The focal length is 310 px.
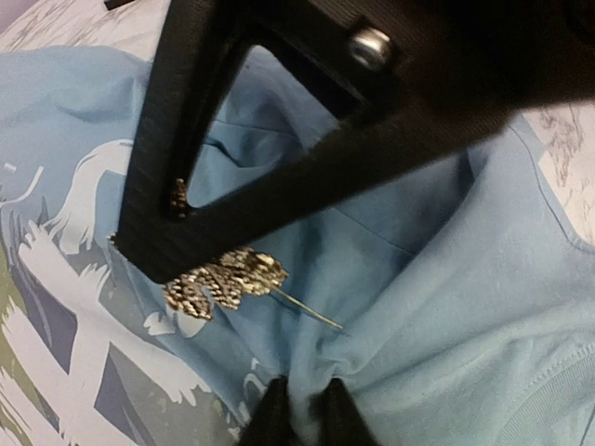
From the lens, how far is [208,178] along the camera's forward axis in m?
0.11

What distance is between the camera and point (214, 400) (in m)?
0.09

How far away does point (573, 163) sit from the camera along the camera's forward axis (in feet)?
0.44

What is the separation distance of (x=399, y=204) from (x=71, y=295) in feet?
0.43

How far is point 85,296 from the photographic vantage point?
9.5 cm

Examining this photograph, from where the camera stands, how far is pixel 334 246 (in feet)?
0.35

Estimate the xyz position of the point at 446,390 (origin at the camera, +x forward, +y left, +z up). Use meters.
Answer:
(0.084, -0.046, -0.052)

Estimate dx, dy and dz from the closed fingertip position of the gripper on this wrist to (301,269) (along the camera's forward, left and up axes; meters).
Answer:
(0.009, 0.001, 0.040)

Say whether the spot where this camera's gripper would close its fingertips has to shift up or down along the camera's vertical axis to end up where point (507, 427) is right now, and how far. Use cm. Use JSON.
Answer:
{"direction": "down", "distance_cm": 1.7}

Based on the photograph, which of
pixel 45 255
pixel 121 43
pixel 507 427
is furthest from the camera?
pixel 121 43

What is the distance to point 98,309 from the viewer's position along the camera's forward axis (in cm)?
9.4

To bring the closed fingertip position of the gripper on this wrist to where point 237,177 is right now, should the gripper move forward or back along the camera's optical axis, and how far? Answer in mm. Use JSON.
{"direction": "forward", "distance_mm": 20}

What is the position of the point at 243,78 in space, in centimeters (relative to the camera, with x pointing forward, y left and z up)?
(13.8, 2.9, 7.3)

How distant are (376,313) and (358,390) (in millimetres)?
25

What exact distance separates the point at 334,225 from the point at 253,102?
69 millimetres

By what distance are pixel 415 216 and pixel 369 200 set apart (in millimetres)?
18

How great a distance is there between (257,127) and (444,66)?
10.2cm

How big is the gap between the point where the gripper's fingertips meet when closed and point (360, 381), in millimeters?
18

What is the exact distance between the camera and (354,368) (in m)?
0.09

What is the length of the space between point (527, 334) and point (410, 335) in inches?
1.89

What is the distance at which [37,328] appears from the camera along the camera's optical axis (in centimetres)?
9.9

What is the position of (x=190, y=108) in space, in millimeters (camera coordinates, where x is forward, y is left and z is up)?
(47, 19, 20)

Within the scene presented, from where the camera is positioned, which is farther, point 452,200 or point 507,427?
point 452,200

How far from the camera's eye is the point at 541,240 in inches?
4.24

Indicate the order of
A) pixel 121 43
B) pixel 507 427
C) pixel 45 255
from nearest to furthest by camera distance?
pixel 507 427, pixel 45 255, pixel 121 43

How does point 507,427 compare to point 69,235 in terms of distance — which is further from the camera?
point 69,235
